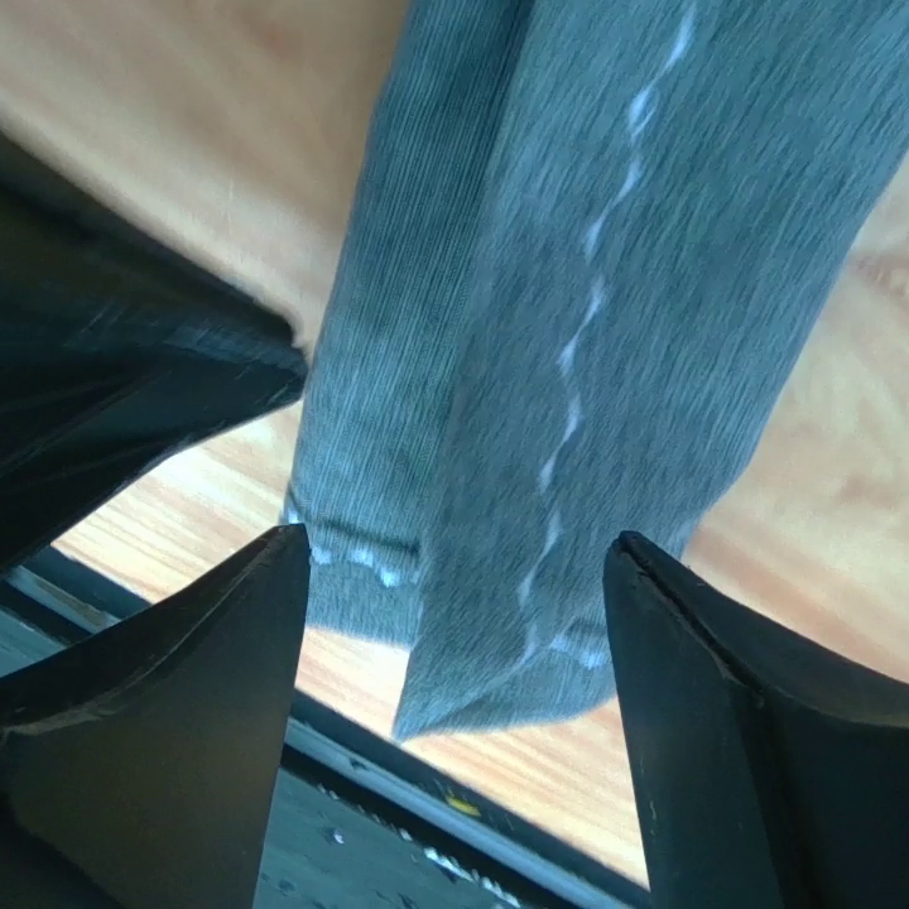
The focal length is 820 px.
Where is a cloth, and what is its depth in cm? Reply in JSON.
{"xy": [635, 153], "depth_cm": 14.5}
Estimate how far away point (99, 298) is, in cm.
10.2
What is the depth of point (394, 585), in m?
0.203
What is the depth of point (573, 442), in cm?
16.7
